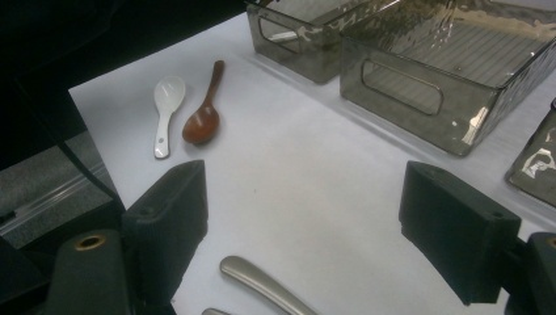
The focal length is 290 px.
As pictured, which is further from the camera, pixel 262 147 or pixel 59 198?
pixel 59 198

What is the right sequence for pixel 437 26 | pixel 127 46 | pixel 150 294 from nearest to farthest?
pixel 150 294 → pixel 437 26 → pixel 127 46

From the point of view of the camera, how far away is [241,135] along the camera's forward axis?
318mm

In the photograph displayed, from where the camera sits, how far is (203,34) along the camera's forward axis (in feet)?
1.66

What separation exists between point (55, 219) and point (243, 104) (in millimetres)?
1202

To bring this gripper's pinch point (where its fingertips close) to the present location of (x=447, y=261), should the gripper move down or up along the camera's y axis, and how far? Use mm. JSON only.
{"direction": "down", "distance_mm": 22}

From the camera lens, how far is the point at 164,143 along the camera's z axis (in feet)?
1.05

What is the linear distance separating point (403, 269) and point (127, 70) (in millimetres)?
473

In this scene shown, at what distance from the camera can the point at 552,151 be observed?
0.634 ft

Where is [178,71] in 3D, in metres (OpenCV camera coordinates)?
(-0.150, -0.131, 0.432)

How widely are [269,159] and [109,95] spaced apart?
0.28 meters

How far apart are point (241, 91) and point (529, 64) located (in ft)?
0.94

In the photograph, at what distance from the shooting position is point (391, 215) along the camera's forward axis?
0.23 metres

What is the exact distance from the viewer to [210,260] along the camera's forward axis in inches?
8.90

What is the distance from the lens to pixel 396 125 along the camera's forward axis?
292mm

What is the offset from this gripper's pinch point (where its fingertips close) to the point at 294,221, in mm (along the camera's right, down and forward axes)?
(5, 47, 127)

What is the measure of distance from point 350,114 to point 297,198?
0.403 feet

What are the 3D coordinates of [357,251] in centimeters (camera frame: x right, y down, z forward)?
(6.0, 7.1, 21.5)

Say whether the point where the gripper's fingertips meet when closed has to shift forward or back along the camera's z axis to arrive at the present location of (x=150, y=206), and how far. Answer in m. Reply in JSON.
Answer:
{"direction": "back", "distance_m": 0.044}

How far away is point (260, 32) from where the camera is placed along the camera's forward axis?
39.6 centimetres

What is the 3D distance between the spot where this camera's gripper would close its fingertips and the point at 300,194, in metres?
0.15

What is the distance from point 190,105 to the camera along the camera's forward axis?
37.1 centimetres

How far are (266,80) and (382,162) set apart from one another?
0.641ft

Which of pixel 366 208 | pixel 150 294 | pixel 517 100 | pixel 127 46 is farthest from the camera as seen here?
pixel 127 46

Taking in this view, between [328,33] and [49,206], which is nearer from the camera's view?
[328,33]

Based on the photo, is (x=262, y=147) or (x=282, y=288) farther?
(x=262, y=147)

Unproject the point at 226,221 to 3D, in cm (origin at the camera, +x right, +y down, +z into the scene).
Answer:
(-4.5, 5.5, 24.8)
